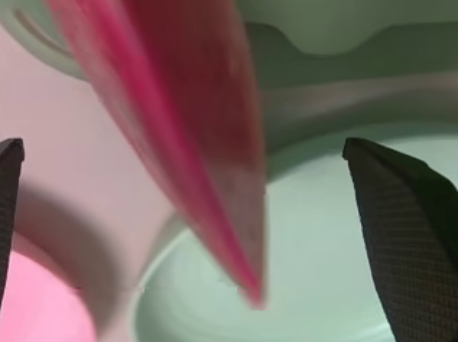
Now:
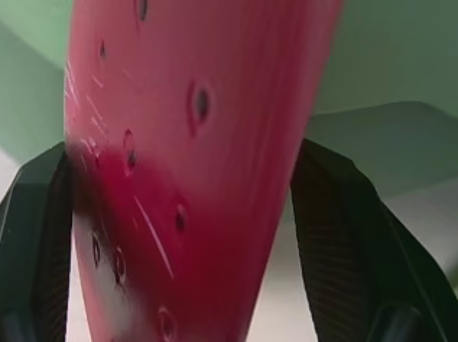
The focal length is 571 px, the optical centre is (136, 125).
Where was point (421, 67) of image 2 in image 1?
[285, 4]
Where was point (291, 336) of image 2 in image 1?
[126, 181]
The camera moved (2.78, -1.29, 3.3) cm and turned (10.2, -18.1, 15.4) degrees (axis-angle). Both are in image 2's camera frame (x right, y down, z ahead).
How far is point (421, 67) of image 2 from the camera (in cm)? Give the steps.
Same point in image 1: (285, 4)
Lens distortion: small
Corrected for the turn = (285, 4) rotated by (-10.2, 18.1, -15.4) degrees = (462, 33)
Shift in x = 462 − 421 = 41 px
Pixels from centre = 462 − 136 = 326 px
Depth = (focal length × move right − pixels from centre × move ahead) / shift = (571 × 2.78 − 326 × 3.3) / 41 = (1587.38 − 1075.8) / 41 = 511.58 / 41 = 12.5 cm
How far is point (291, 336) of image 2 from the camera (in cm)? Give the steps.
Same point in image 1: (126, 181)
Lens distortion: small
Corrected for the turn = (126, 181) rotated by (-10.2, 18.1, -15.4) degrees = (344, 267)
Shift in y = 267 − 336 = -69 px
Pixels from centre = 267 − 125 = 142 px
Depth = (focal length × move down − pixels from centre × move ahead) / shift = (571 × (-1.29) − 142 × 3.3) / (-69) = (-736.59 − 468.6) / (-69) = -1205.19 / (-69) = 17.5 cm
